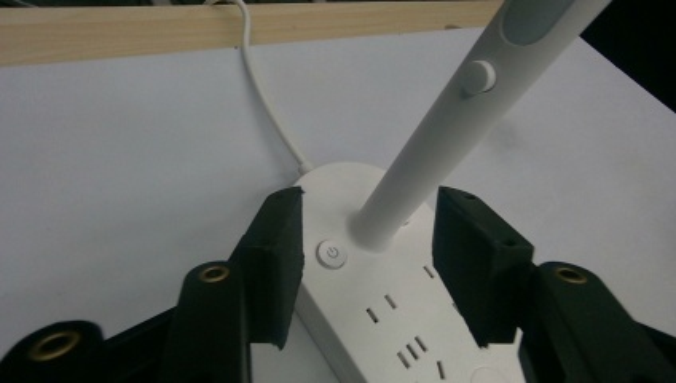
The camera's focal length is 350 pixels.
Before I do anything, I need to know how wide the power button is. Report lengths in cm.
1.6 centimeters
